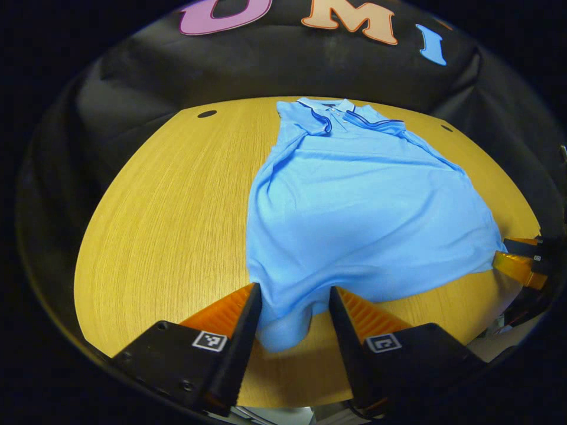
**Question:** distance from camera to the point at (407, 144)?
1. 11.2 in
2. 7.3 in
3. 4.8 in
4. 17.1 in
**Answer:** 1

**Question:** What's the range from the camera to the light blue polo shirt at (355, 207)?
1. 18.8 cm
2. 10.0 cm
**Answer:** 1

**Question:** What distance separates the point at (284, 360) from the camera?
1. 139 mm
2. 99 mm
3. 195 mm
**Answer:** 2

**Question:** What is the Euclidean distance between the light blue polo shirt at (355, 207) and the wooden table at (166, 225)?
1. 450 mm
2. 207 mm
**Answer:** 2

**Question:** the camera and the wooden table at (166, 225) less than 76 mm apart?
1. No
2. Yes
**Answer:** 1

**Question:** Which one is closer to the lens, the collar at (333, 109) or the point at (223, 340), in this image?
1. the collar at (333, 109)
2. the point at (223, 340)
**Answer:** 2

